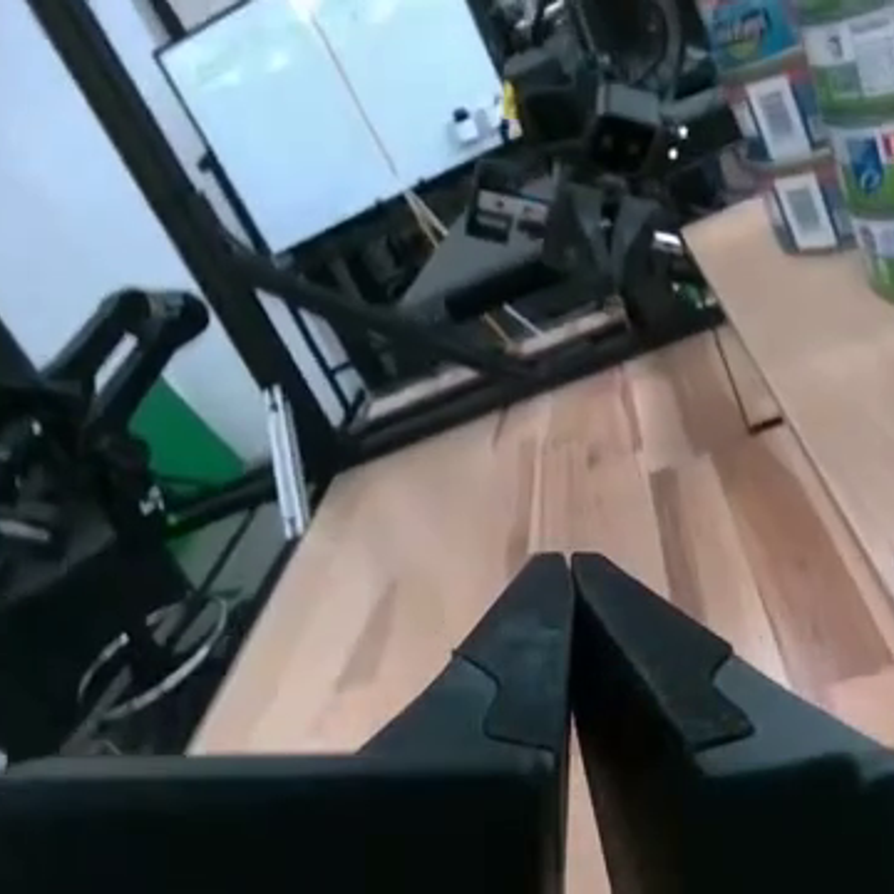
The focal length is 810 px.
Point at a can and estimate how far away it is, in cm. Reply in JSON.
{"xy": [768, 98], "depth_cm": 32.4}
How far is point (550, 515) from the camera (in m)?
0.564
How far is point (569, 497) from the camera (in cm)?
57.3
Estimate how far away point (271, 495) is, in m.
0.855
